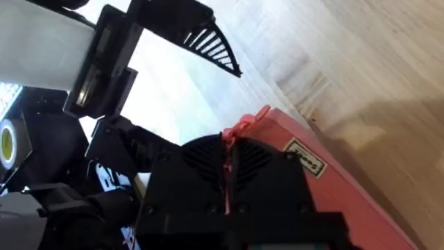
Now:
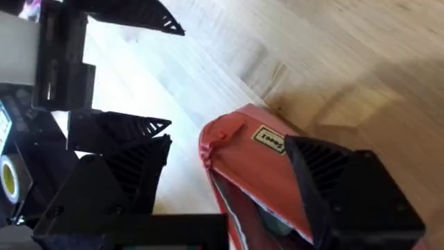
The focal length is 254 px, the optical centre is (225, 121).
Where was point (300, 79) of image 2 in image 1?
[340, 93]
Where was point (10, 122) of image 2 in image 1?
[20, 88]
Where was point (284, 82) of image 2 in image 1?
[321, 94]
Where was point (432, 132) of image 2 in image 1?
out of view
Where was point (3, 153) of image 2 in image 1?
[5, 118]
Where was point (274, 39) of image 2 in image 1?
[318, 49]
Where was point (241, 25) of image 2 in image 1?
[285, 29]
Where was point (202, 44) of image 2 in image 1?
[241, 42]
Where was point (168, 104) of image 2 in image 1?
[193, 96]
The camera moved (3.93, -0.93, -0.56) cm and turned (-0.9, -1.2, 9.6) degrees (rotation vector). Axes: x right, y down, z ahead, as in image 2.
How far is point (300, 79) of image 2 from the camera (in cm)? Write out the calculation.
In image 1: (340, 93)
Lens distortion: small
Corrected for the turn = (340, 93) rotated by (0.9, 1.2, -9.6) degrees = (340, 69)
Parallax in x = 340 - 300 = 40 px
Pixels from centre = 340 - 225 = 115 px
Depth = (focal length * move right - pixels from centre * move ahead) / parallax = (254 * 3.93 - 115 * (-0.56)) / 40 = (998.22 - (-64.4)) / 40 = 1062.62 / 40 = 26.6 cm
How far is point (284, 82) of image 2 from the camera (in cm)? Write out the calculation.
In image 1: (321, 94)
Lens distortion: small
Corrected for the turn = (321, 94) rotated by (0.9, 1.2, -9.6) degrees = (321, 73)
Parallax in x = 321 - 284 = 37 px
Pixels from centre = 321 - 225 = 96 px
Depth = (focal length * move right - pixels from centre * move ahead) / parallax = (254 * 3.93 - 96 * (-0.56)) / 37 = (998.22 - (-53.76)) / 37 = 1051.98 / 37 = 28.4 cm
